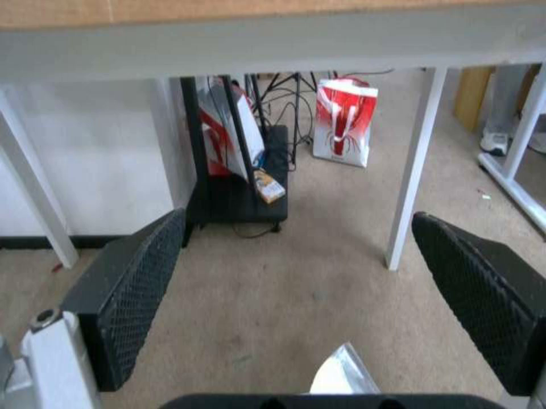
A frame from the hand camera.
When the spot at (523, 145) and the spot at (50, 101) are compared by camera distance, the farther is the spot at (523, 145).
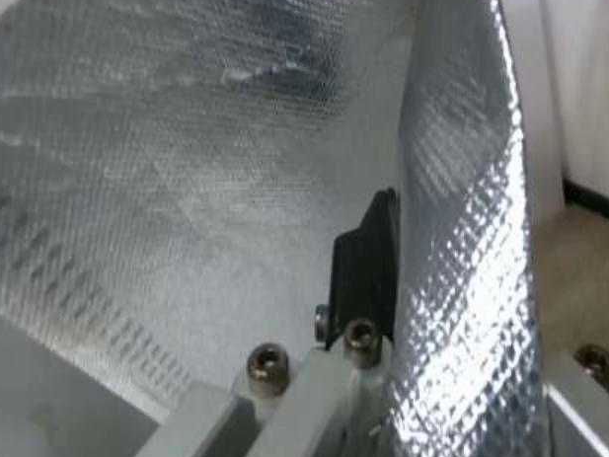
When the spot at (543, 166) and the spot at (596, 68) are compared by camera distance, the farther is the spot at (543, 166).
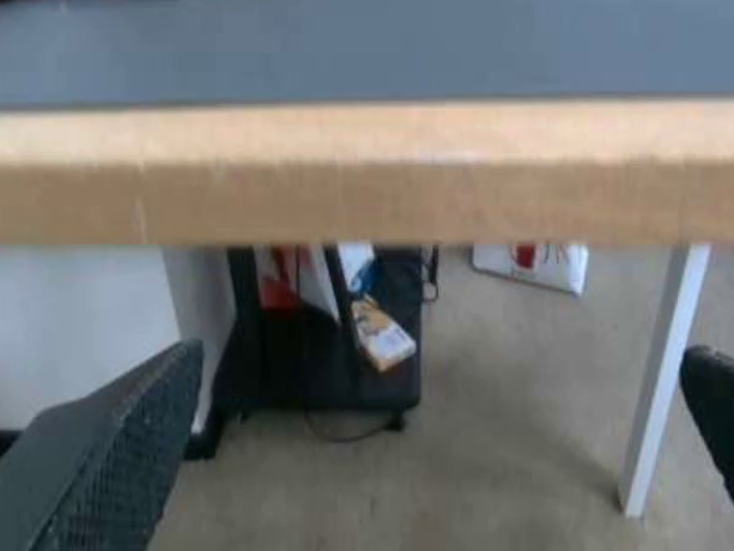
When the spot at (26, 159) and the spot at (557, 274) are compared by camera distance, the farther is the spot at (557, 274).
